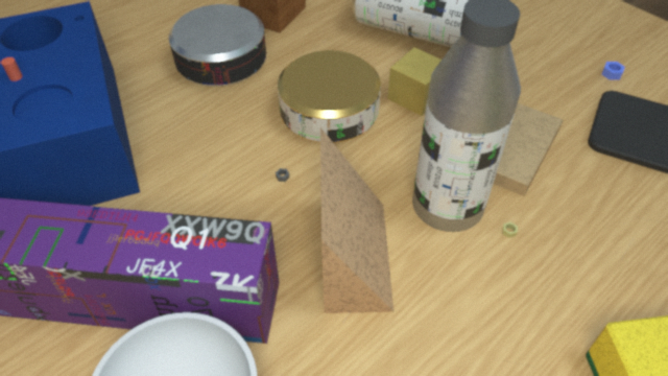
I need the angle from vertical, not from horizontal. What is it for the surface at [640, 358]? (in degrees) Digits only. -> 90
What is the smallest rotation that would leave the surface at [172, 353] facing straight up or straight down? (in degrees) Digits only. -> 50
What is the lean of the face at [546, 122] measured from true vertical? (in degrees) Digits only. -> 90
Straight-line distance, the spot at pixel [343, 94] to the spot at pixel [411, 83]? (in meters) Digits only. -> 0.060
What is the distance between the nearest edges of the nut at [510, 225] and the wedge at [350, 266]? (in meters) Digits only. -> 0.083
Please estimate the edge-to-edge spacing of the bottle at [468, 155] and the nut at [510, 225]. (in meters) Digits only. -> 0.016
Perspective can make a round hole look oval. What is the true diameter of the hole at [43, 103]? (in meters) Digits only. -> 0.040
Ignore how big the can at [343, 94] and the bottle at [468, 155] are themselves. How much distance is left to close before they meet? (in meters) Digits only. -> 0.066
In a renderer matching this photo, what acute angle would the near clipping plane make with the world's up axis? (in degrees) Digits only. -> 50
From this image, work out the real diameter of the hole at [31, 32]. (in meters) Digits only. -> 0.047
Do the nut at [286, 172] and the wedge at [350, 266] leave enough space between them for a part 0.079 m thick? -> nope
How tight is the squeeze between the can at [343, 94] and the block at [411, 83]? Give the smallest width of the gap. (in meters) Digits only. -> 0.010
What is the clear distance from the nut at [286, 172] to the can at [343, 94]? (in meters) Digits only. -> 0.036
